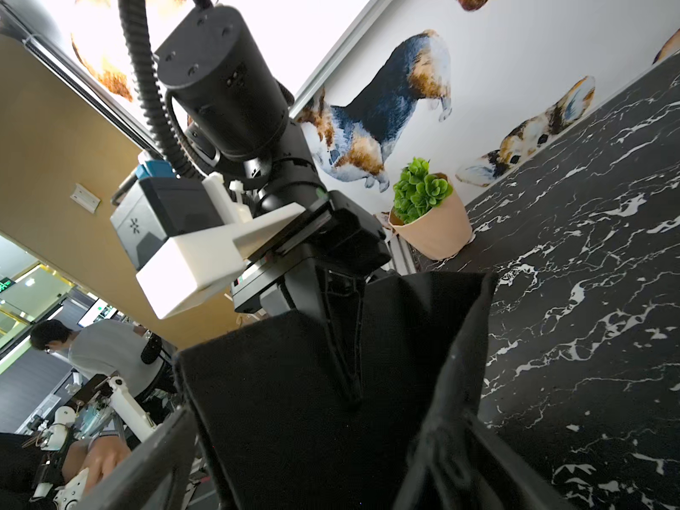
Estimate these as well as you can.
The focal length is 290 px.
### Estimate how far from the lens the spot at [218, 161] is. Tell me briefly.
Close to 8.5 inches.

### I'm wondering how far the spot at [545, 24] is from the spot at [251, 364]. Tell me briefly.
Roughly 30.3 inches in a straight line.

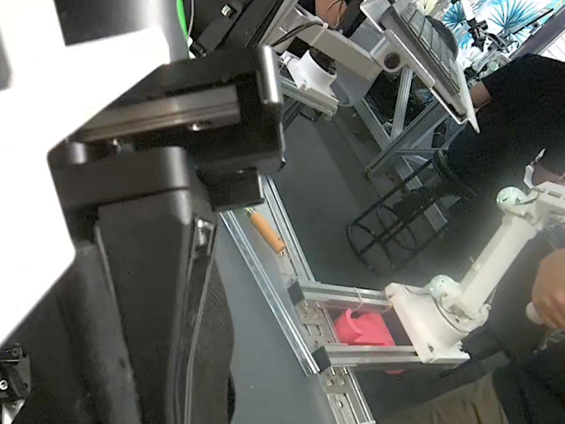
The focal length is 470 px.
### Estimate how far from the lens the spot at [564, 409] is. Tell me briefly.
Close to 34.3 inches.

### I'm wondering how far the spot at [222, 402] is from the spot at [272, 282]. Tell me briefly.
Roughly 25.9 inches in a straight line.

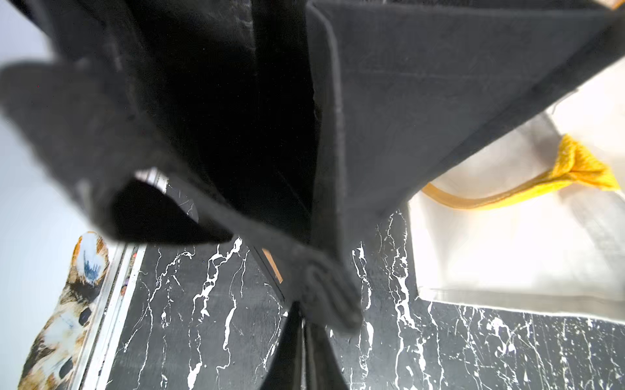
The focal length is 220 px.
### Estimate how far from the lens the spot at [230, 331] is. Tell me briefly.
Close to 11.9 inches.

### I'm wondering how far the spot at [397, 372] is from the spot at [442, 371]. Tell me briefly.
Roughly 2.4 inches in a straight line.

